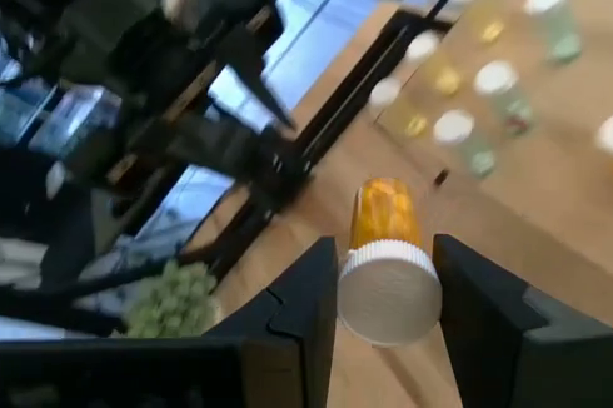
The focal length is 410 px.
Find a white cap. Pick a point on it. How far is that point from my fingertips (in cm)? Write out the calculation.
Where the fingertips would meet: pixel (389, 252), depth ≈ 10.9 cm
White cap: pixel (389, 287), depth ≈ 9.4 cm
Ahead = object depth - fingertip depth = 9.4 - 10.9 = -1.5 cm
Right of the fingertips ≈ -0.1 cm
Down from the fingertips ≈ 0.6 cm
Total distance = √(ahead² + right² + down²) = √((-1.5)² + (-0.1)² + 0.6²) = 1.6 cm
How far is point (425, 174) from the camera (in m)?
0.554
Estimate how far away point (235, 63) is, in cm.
31.2
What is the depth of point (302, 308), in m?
0.067
